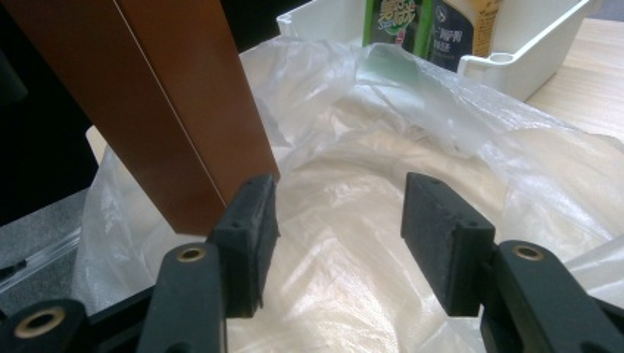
What's the depth to pixel <520, 71>?
A) 35.2 cm B) 25.0 cm
B
Next: pixel <468, 222> or the bag at <353, 163>, which is closer to the camera?
A) the bag at <353, 163> B) pixel <468, 222>
B
Would pixel <449, 214> be more than 10 cm from the camera in this shot?
A) Yes B) No
B
Please tell me the depth of pixel <353, 302> as seen from the camera.
A) 10.9 cm B) 39.8 cm C) 5.7 cm D) 20.8 cm
D
Checking: how far is pixel <75, 122> from my camera right now?
A) 74.2 cm B) 109.0 cm
B
What's the distance to pixel <489, 61> from the camera position?
A) 70.2 cm B) 40.7 cm C) 23.6 cm
C
What's the depth of pixel <387, 191> in this frame?
A) 42.2 cm B) 26.9 cm
B
Based on this photo, what's the distance between the bag at <353, 163> and pixel <520, 71>?
A) 57.9 cm B) 23.7 cm C) 15.2 cm D) 37.1 cm
C
